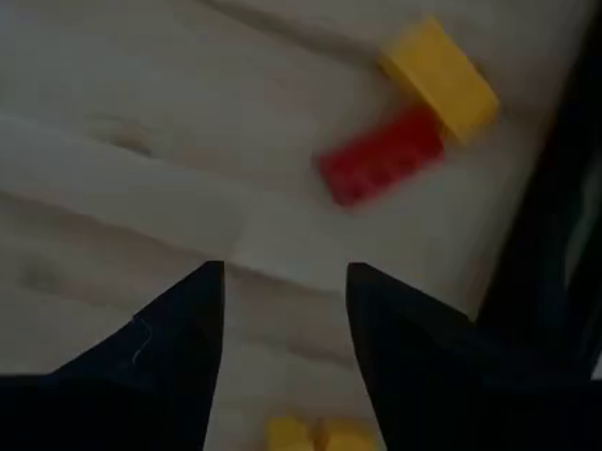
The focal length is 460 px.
For my lab report, what is the width of the yellow block at pixel (425,62)?
A: 0.06 m B: 0.03 m C: 0.10 m D: 0.19 m
B
Please tell me how long the yellow block at pixel (425,62) is.
A: 0.03 m B: 0.07 m
B
Tell me if the red block at pixel (396,150) would slide into a 0.02 m opening without touching the sides.
A: Yes B: No
B
From this vantage point, how far off is the small yellow-orange block at pixel (348,431)?
A: 0.28 m B: 0.54 m C: 0.15 m D: 1.03 m
A
length the red block at pixel (396,150) please
A: 0.07 m B: 0.04 m C: 0.11 m
A
